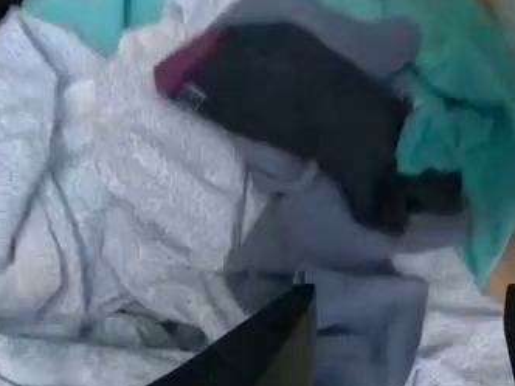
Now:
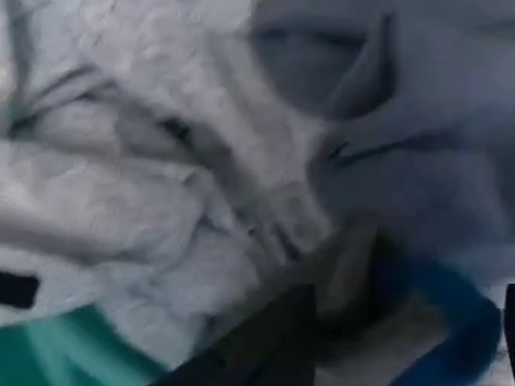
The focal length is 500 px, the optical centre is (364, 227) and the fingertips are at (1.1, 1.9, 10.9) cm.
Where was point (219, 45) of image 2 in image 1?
[205, 279]
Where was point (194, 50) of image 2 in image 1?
[191, 283]
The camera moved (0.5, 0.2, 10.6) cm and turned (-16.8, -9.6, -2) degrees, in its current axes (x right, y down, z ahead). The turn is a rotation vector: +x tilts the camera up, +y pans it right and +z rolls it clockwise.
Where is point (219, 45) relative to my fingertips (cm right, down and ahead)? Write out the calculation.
In image 1: (205, 279)
Lens distortion: small
Without the rotation = (205, 279) rotated by (16.8, 9.6, 2) degrees = (293, 128)
Disparity in y = 128 - 45 = 83 px
Pixels from centre = 128 - 227 = -99 px
Depth = (focal length * move down - pixels from centre * move ahead) / disparity = (500 * 0.2 - (-99) * 10.6) / 83 = (100 - (-1049.4)) / 83 = 1149.4 / 83 = 13.8 cm
Right of the camera = (x - centre x) * depth / focal length = (219 - 364) * 13.8 / 500 = -4.0 cm
Down from the camera = (y - centre y) * depth / focal length = (45 - 227) * 13.8 / 500 = -5.0 cm
Offset = (right, down, depth) - fingertips = (-4.0, -5.0, 13.8) - (1.1, 1.9, 10.9) = (-5.1, -6.9, 2.9) cm
Between the fingers? no
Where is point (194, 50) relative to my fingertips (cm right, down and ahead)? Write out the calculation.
In image 1: (191, 283)
Lens distortion: small
Without the rotation = (191, 283) rotated by (16.8, 9.6, 2) degrees = (280, 131)
Disparity in x = 280 - 194 = 86 px
Pixels from centre = 280 - 364 = -84 px
Depth = (focal length * move right - pixels from centre * move ahead) / disparity = (500 * 0.5 - (-84) * 10.6) / 86 = (250 - (-890.4)) / 86 = 1140.4 / 86 = 13.3 cm
Right of the camera = (x - centre x) * depth / focal length = (194 - 364) * 13.3 / 500 = -4.5 cm
Down from the camera = (y - centre y) * depth / focal length = (50 - 227) * 13.3 / 500 = -4.7 cm
Offset = (right, down, depth) - fingertips = (-4.5, -4.7, 13.3) - (1.1, 1.9, 10.9) = (-5.6, -6.6, 2.4) cm
Between the fingers? no
